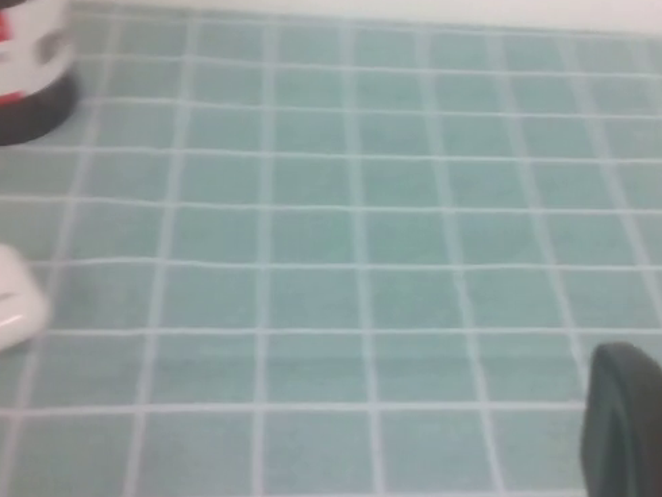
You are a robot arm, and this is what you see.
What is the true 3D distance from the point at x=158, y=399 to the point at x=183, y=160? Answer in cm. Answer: 18.5
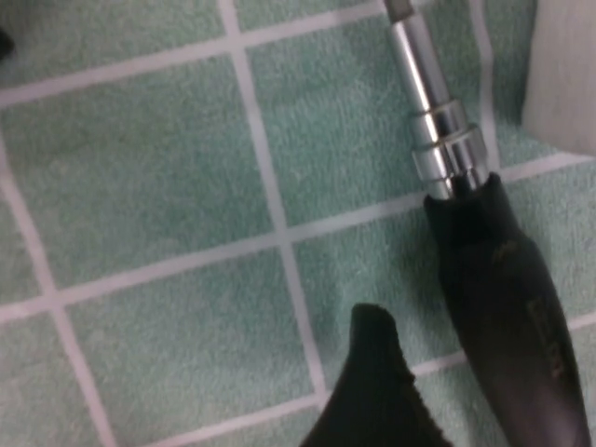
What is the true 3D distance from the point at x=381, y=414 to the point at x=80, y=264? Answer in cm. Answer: 8.2
